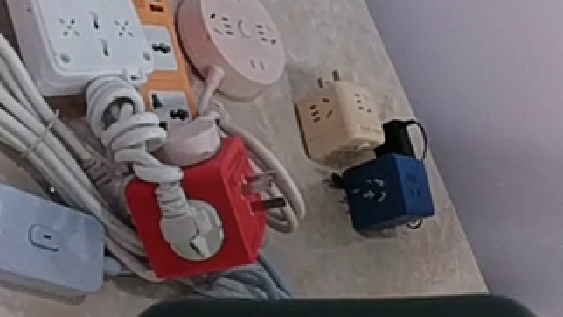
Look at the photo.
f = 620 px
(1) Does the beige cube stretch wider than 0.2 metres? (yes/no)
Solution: no
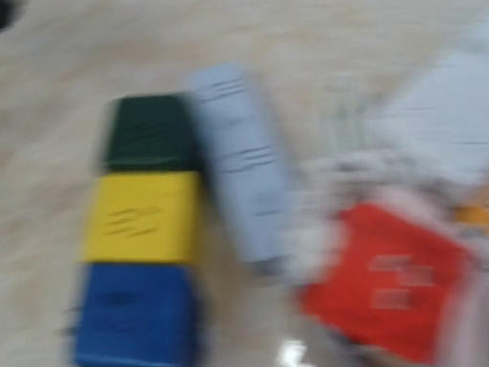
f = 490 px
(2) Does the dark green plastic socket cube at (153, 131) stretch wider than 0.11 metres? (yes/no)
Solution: no
